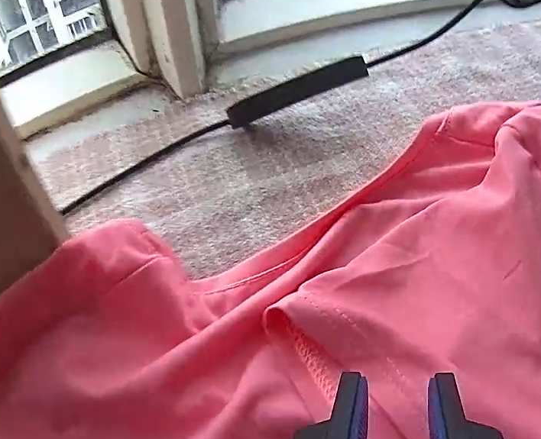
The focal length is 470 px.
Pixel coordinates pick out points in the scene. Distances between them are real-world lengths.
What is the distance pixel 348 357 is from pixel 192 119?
0.486 feet

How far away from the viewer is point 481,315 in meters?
0.152

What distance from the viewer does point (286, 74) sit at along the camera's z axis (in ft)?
0.825

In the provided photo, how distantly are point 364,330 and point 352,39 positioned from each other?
188 millimetres

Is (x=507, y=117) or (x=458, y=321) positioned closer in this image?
(x=458, y=321)

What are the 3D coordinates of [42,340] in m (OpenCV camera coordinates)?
(-0.086, 0.040, 0.152)

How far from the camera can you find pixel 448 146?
201 millimetres

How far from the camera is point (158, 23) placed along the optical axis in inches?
8.40

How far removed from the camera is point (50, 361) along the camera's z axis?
5.90 inches

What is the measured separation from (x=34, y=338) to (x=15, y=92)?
15.8cm

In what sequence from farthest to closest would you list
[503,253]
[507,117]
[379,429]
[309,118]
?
[309,118] > [507,117] > [503,253] > [379,429]

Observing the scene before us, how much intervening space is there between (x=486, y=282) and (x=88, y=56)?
24.1 cm

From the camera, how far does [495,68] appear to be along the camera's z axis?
9.79 inches

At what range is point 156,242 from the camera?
0.172 metres

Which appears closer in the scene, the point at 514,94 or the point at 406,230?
the point at 406,230

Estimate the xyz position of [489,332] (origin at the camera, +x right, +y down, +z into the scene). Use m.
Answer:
(0.076, 0.040, 0.148)

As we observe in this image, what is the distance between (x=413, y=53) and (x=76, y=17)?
7.92 inches

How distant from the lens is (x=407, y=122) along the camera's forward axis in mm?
225

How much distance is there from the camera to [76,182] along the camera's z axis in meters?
0.223

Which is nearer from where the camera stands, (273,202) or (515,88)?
(273,202)

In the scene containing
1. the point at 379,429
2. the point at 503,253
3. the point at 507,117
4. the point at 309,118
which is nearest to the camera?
the point at 379,429

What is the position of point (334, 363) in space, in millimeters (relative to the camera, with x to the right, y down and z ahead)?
(20, 47, 148)

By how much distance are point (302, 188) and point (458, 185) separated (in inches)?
2.67
